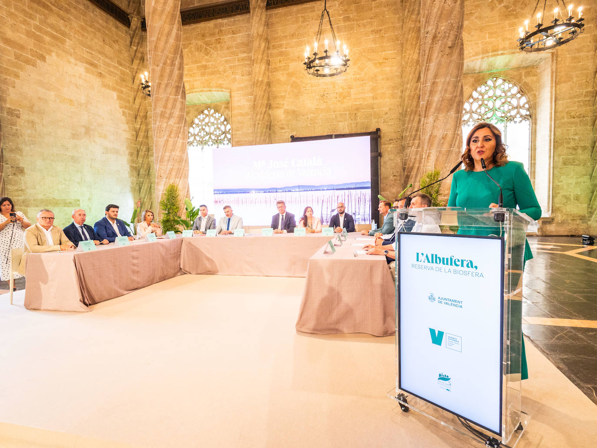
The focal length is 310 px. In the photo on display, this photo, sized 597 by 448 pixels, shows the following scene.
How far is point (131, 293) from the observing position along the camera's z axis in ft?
13.5

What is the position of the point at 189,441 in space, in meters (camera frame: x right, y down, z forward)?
(-0.52, 1.03, 1.44)

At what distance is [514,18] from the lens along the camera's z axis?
29.6ft

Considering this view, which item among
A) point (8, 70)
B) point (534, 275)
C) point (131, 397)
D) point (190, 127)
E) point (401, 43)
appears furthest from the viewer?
point (190, 127)

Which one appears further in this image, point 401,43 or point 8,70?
point 401,43

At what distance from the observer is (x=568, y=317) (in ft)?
9.77

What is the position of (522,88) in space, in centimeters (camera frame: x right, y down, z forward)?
(746, -451, 1016)

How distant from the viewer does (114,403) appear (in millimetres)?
1745

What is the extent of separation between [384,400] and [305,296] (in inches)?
44.3

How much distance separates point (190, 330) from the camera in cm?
281

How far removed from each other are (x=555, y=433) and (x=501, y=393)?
582 millimetres

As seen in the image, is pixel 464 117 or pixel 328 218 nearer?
pixel 328 218

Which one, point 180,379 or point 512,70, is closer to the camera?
point 180,379

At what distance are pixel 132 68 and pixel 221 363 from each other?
40.6ft

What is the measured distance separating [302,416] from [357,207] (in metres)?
6.86

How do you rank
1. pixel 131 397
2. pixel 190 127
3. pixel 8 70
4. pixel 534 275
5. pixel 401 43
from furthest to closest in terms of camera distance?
pixel 190 127 > pixel 401 43 > pixel 8 70 > pixel 534 275 > pixel 131 397

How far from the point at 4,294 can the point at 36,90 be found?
6.23 m

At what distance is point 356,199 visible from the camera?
8.09 m

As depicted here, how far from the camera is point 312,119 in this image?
10305 millimetres

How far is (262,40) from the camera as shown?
32.4ft

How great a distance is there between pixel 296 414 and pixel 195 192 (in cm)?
1200

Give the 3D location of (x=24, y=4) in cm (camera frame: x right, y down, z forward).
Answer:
(-680, -545, 758)

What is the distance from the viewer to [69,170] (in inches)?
341
